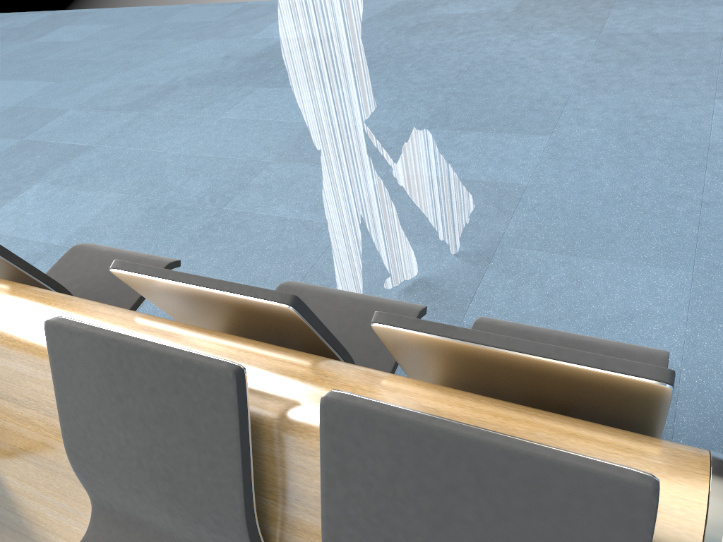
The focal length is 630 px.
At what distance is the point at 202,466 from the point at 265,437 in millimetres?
129

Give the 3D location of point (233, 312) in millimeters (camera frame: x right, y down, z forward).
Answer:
(-277, 91, 1352)

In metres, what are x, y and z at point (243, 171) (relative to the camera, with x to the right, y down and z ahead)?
(-0.67, -0.57, 3.59)

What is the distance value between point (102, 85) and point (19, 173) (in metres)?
1.45

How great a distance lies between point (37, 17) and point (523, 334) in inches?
325

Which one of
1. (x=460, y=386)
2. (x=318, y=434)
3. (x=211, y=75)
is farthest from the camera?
(x=211, y=75)

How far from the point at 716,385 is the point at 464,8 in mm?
4135

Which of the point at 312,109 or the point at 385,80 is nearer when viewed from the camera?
the point at 312,109

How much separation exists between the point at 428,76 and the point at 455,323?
7.89 ft

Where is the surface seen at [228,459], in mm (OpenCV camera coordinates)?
(-239, 338, 1122)

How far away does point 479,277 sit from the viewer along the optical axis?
8.24 feet

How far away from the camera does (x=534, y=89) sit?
3.76 metres

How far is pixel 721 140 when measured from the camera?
299 centimetres

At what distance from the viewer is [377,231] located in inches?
91.8

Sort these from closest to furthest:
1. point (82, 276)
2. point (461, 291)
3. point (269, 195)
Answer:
point (82, 276)
point (461, 291)
point (269, 195)

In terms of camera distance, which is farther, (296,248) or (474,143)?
(474,143)

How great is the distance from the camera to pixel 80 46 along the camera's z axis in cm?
633

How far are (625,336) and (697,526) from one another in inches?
54.1

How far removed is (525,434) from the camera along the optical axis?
38.9 inches

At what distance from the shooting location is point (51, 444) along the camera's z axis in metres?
1.52

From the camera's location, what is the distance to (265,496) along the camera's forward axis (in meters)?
1.21

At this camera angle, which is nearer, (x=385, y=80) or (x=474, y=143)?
(x=474, y=143)

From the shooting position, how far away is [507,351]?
999 millimetres
